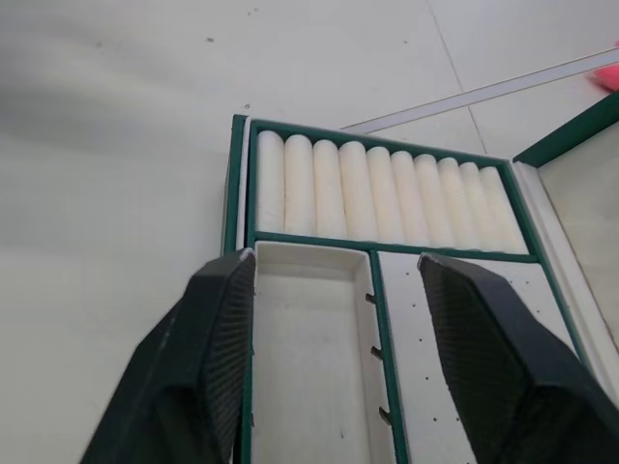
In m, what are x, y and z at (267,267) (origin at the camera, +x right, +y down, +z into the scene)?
(-0.017, 0.015, 0.160)

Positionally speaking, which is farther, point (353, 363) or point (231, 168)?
point (231, 168)

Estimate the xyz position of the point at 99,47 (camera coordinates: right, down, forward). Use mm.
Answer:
(-154, -136, 277)

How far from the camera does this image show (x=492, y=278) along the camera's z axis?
0.08 meters

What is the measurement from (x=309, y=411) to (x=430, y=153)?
149mm

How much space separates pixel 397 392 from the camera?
14.0 cm

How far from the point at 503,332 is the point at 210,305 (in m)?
0.05

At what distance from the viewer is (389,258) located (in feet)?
0.55

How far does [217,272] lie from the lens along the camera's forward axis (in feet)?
0.25

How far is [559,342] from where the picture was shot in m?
0.06

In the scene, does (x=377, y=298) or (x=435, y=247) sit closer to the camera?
(x=377, y=298)

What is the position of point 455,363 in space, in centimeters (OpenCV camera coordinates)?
(3.2, 2.9, 8.1)

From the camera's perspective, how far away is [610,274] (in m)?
0.19

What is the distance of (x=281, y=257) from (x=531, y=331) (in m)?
0.11

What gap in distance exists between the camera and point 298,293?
0.16 meters

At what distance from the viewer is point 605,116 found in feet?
0.67

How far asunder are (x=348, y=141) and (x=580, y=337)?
15.3 centimetres

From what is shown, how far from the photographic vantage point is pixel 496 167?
22.7cm

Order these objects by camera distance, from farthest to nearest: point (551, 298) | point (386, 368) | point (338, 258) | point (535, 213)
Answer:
point (535, 213) > point (551, 298) > point (338, 258) > point (386, 368)

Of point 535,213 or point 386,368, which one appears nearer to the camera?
point 386,368

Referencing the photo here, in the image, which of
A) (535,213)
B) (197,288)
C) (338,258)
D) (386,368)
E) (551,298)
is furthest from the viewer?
(535,213)

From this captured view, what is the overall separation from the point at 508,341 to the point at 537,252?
165mm

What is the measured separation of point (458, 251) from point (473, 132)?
8.31 inches
